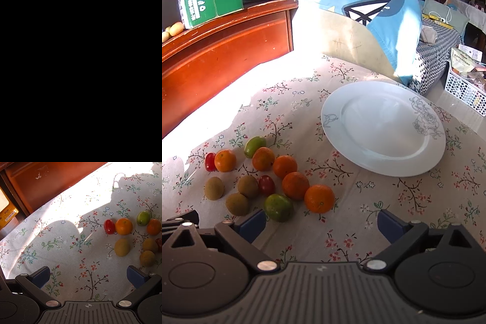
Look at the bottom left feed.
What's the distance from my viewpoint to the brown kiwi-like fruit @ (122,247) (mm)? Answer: 196
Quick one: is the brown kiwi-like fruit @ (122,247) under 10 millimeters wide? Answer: No
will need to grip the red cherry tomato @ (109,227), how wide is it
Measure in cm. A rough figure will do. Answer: 2
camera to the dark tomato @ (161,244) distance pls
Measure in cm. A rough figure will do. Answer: 19
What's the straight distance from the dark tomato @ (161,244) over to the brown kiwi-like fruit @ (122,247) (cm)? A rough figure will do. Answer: 7
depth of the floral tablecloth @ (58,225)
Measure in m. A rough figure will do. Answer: 0.26
